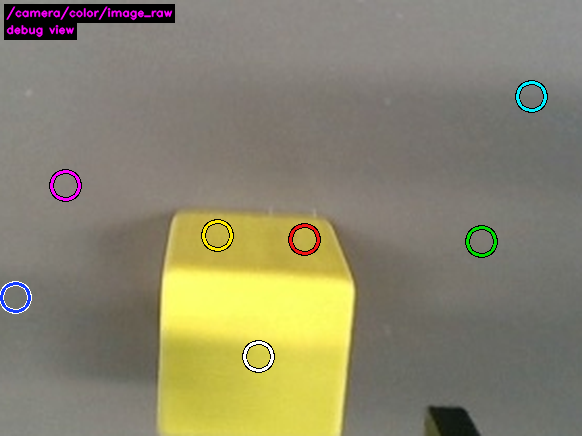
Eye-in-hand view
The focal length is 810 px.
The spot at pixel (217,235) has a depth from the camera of 23.2 cm.
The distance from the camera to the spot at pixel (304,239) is 23.6 cm.
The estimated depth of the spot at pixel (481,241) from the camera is 26.1 cm.
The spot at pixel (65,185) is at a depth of 24.4 cm.
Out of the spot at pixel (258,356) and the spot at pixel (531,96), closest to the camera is the spot at pixel (258,356).
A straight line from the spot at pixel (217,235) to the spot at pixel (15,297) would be 7.3 cm long.
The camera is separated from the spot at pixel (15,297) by 25.4 cm.
